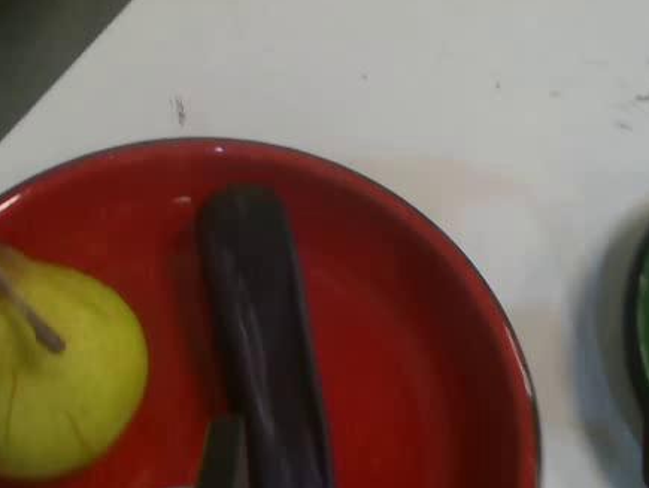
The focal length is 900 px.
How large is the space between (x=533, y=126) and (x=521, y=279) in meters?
0.093

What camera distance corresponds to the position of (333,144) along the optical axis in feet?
1.437

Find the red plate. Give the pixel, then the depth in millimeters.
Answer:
(425, 324), 372 millimeters

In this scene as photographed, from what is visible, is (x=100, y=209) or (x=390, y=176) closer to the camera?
(x=100, y=209)

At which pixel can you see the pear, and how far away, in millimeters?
(30, 376), 281 millimeters

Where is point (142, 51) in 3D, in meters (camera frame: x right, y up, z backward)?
(-0.092, 0.097, -0.458)

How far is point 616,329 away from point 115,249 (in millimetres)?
218

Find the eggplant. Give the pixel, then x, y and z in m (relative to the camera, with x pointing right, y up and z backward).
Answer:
(267, 354), at (-0.021, -0.041, -0.332)

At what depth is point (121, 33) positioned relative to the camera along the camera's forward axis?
0.463m

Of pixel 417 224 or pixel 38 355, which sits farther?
pixel 417 224

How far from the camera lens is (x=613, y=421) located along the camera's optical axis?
371 millimetres

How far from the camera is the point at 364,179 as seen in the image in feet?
1.264

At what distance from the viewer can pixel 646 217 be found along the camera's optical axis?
434 mm

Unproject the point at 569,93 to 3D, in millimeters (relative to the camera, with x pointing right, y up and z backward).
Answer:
(124, 77, -475)

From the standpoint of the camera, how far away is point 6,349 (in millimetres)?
277

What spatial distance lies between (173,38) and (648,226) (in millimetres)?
250

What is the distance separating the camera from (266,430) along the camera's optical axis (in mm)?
315

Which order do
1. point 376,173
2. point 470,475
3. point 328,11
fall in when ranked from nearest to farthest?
point 470,475
point 376,173
point 328,11

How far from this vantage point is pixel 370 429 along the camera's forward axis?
35.4 cm

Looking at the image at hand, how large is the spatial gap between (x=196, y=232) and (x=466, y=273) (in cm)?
11.1
